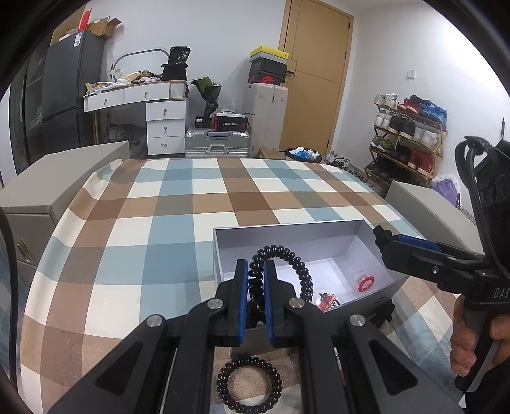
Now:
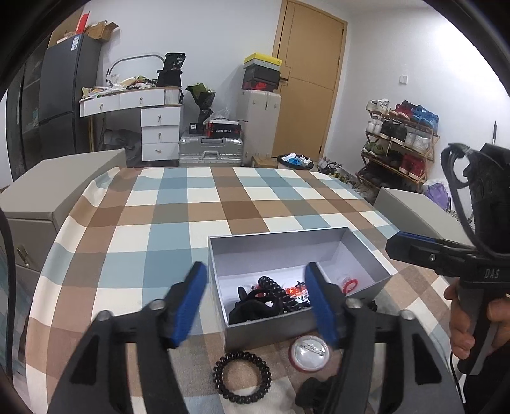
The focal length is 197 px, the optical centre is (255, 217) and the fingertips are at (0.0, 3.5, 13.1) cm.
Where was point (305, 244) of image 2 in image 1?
[318, 237]
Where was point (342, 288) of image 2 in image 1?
[358, 285]
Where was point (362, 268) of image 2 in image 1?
[380, 265]
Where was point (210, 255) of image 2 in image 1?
[215, 249]
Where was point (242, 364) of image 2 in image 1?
[250, 370]
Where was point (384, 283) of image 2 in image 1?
[404, 280]
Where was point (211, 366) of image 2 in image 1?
[215, 373]
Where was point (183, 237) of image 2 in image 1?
[187, 230]
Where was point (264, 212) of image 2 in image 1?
[273, 204]
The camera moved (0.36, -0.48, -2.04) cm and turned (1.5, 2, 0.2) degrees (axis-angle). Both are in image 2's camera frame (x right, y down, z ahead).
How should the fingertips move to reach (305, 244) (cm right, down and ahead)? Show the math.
Same point in image 1: (318, 237)
Lens distortion: small
Without the rotation = (318, 237) rotated by (-1.5, -2, -0.2) degrees = (311, 242)
Parallax in x = 311 - 305 = 6 px, too small to triangulate
Estimated depth: about 23.4 cm
Right of the camera: about 6.2 cm
Down from the camera: about 3.3 cm
From the fingertips = (right, down, depth) - fingertips = (6.2, 3.3, 23.4) - (0.0, 3.5, 13.1) = (6.2, -0.2, 10.3) cm
Between the fingers? no
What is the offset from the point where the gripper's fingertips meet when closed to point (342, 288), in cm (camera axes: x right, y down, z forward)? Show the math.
Same point in image 1: (358, 285)
Lens distortion: too large to triangulate
Estimated depth: about 22.2 cm
Right of the camera: about 11.1 cm
Down from the camera: about 9.0 cm
From the fingertips = (right, down, depth) - fingertips = (11.1, 9.0, 22.2) - (0.0, 3.5, 13.1) = (11.1, 5.5, 9.1) cm
Between the fingers? no
